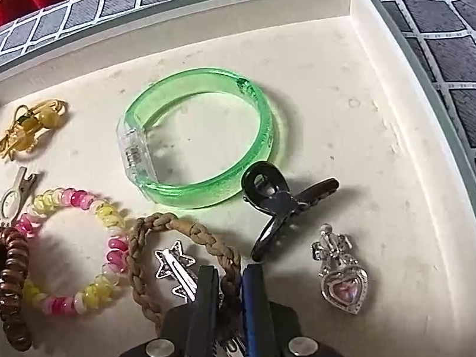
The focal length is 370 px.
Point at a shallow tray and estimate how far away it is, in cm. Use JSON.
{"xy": [359, 111], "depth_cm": 16.6}
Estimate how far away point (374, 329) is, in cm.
12.0
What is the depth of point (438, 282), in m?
0.121
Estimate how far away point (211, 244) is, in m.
0.142
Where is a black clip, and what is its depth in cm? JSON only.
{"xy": [267, 191], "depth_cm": 13.7}
